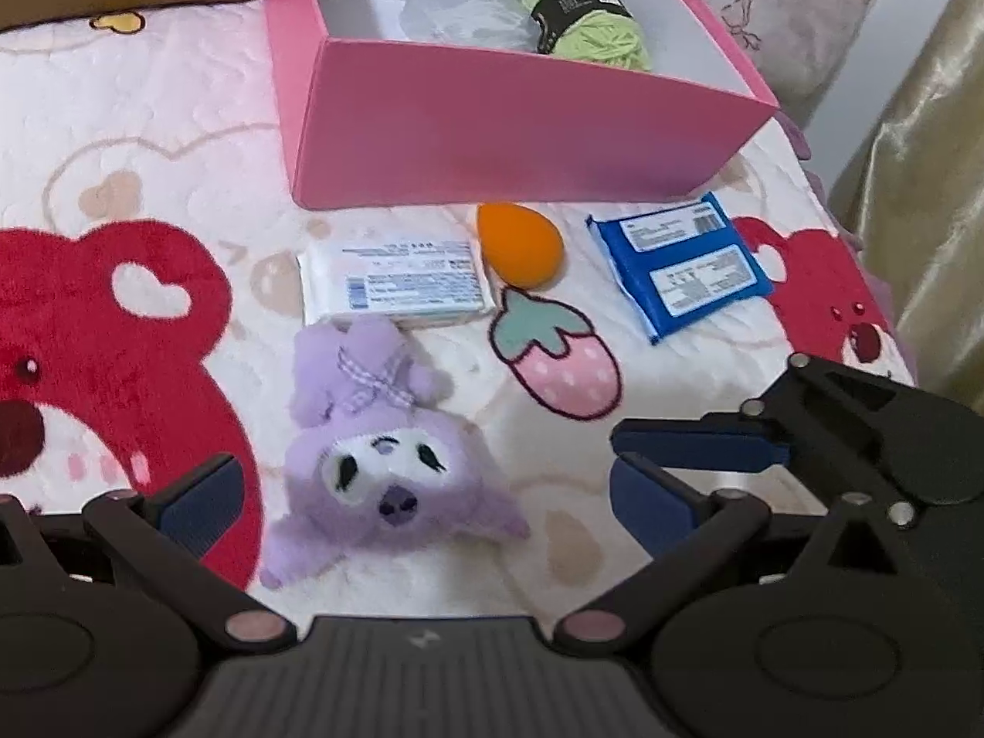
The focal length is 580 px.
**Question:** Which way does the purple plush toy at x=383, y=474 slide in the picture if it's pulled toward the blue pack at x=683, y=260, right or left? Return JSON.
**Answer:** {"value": "right"}

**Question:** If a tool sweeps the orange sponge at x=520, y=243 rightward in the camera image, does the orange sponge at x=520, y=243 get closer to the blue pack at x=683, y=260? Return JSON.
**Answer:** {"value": "yes"}

